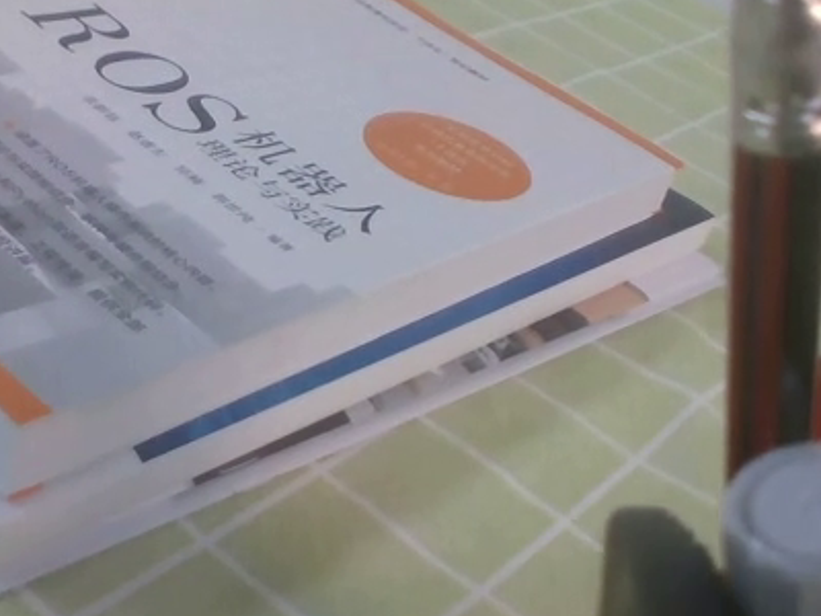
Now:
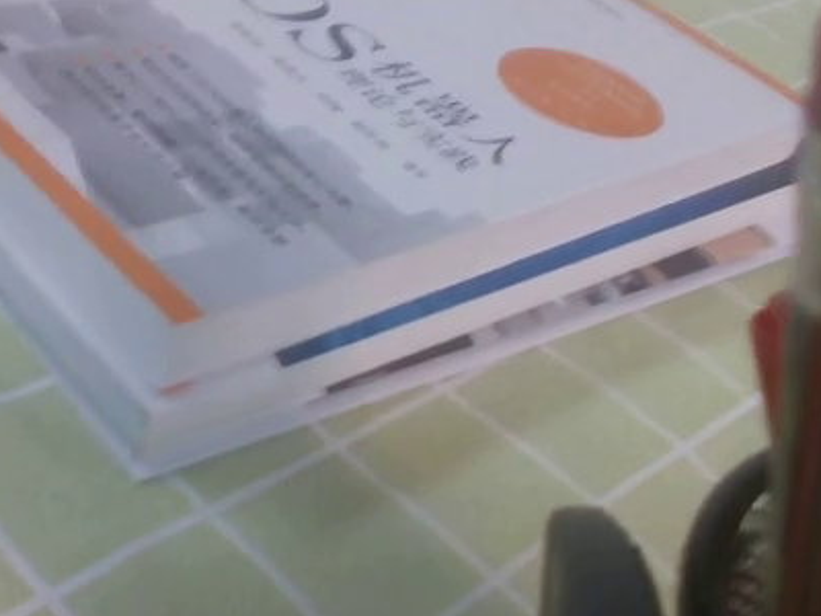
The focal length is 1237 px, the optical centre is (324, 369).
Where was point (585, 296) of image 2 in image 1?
[463, 364]
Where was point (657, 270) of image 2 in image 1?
[534, 332]
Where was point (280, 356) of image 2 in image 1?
[139, 450]
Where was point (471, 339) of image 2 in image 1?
[346, 416]
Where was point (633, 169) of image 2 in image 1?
[502, 234]
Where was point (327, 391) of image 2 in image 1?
[194, 483]
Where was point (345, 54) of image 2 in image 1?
[206, 125]
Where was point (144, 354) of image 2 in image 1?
out of view
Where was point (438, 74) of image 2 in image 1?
[302, 143]
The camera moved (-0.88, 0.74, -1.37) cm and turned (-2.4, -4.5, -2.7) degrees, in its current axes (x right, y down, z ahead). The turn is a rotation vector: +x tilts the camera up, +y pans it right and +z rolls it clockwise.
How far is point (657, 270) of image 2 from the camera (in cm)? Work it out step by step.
In image 1: (534, 332)
Lens distortion: small
With the camera's turn undone = (534, 332) rotated by (2.4, 4.5, 2.7) degrees = (639, 291)
Shift in y = 291 - 270 = 21 px
Pixels from centre = 291 - 369 = -78 px
Depth = (focal length · move down - pixels from centre · move ahead) / shift = (1237 · 0.74 - (-78) · (-1.37)) / 21 = (915.38 - 106.86) / 21 = 808.52 / 21 = 38.5 cm
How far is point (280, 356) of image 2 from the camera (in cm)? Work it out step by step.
In image 1: (139, 450)
Lens distortion: small
With the camera's turn undone = (139, 450) rotated by (2.4, 4.5, 2.7) degrees = (235, 391)
Shift in x = 235 - 280 = -45 px
Pixels from centre = 235 - 324 = -89 px
Depth = (focal length · move right - pixels from centre · move ahead) / shift = (1237 · (-0.88) - (-89) · (-1.37)) / (-45) = (-1088.56 - 121.93) / (-45) = -1210.49 / (-45) = 26.9 cm
